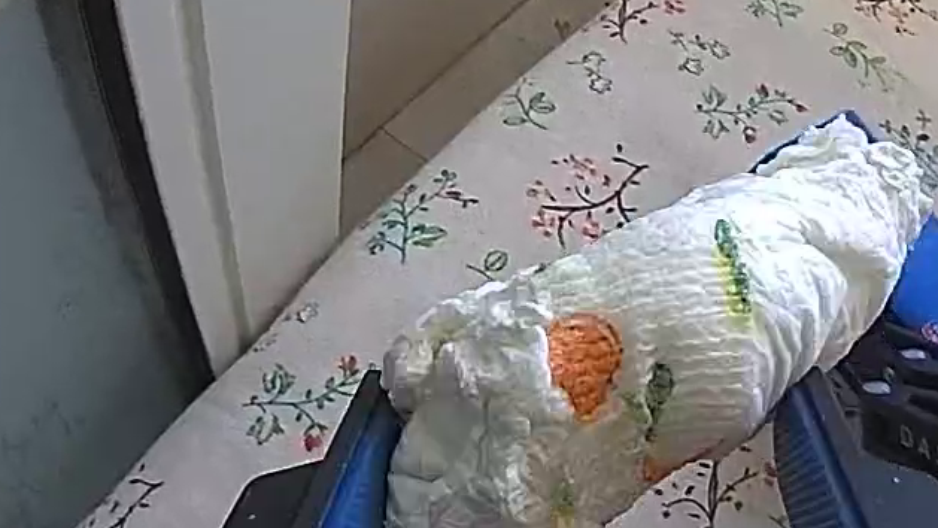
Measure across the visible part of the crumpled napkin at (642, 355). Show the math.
Real size ≈ 2.9 cm
Edges: (590, 246), (693, 462)
Apparent size = √((693 − 590)² + (462 − 246)²) = 239 px
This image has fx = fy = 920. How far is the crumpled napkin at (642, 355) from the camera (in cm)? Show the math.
Distance = focal length × real size / apparent size = 920 × 2.9 / 239 = 11.2 cm
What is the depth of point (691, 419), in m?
0.10
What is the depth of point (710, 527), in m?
0.30
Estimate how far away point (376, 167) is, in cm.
61.7
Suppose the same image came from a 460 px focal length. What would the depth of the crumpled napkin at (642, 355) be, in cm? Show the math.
Distance = focal length × real size / apparent size = 460 × 2.9 / 239 = 5.6 cm
